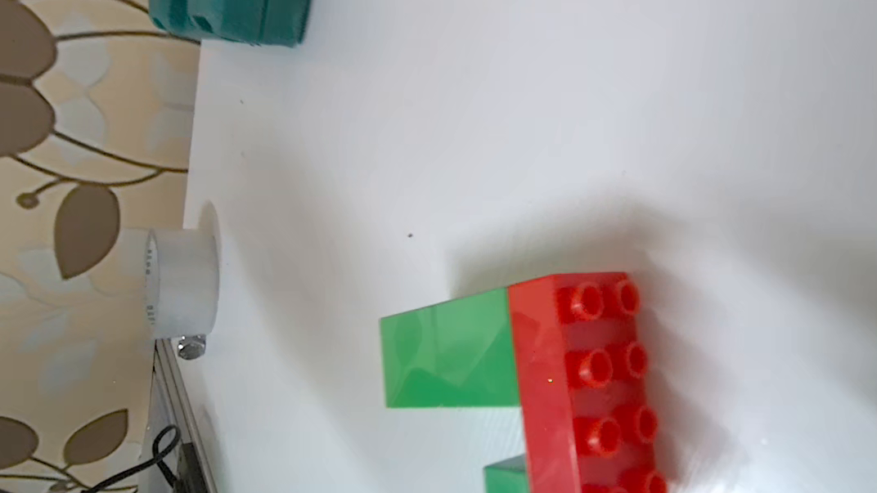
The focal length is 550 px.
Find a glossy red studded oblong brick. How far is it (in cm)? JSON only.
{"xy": [582, 361], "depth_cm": 14.1}
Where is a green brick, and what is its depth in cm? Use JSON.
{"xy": [451, 341], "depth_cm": 17.1}
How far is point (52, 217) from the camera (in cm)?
60.9
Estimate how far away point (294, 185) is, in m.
0.330
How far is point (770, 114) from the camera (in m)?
0.128
